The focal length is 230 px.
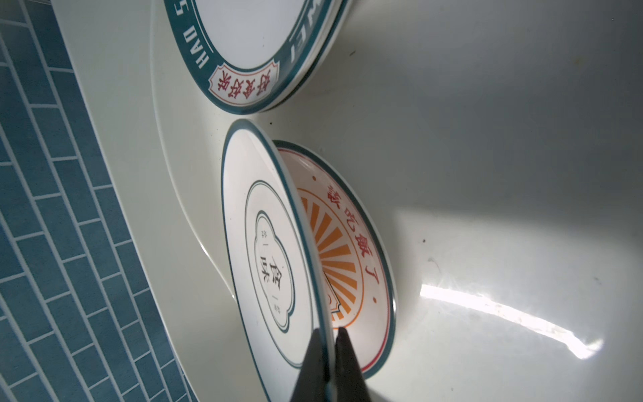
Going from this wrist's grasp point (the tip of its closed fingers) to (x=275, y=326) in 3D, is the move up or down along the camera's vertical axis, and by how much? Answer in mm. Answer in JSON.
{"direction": "down", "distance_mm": 27}

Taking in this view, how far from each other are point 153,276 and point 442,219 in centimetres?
25.4

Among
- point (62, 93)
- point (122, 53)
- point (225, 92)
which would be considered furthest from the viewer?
point (62, 93)

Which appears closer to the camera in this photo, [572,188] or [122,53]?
[572,188]

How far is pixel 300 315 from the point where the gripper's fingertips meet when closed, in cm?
3.6

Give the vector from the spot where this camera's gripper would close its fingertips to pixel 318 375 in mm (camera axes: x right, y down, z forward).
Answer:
(-1, -4, -26)

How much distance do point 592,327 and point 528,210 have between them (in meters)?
0.044

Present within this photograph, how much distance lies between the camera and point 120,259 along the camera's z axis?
536 millimetres

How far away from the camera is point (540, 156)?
80mm

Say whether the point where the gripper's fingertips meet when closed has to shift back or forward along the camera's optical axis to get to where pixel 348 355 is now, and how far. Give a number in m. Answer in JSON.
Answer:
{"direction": "back", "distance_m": 0.018}

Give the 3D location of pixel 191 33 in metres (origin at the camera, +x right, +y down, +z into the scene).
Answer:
(-0.101, -0.123, 0.168)

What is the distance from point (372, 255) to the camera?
12.3 centimetres

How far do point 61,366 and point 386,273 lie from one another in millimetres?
748

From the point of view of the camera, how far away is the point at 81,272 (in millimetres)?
489

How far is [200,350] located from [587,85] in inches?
13.02

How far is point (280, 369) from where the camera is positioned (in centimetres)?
15.9

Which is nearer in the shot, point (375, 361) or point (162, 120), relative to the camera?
point (375, 361)

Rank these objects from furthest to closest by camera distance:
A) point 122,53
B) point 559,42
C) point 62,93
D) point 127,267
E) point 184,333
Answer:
point 127,267 > point 62,93 > point 184,333 > point 122,53 > point 559,42

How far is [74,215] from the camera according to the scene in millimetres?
474

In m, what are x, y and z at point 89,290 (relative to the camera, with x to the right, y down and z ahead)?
(-0.528, 0.166, 0.499)

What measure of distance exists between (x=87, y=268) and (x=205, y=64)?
589mm

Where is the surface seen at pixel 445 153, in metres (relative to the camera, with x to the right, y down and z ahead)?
(0.052, -0.023, 0.099)

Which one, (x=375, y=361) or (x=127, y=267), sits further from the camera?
(x=127, y=267)

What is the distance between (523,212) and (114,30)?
0.283 meters

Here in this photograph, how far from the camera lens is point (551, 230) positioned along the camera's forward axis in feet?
0.271

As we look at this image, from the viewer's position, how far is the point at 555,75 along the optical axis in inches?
2.86

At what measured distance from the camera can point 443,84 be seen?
0.092 m
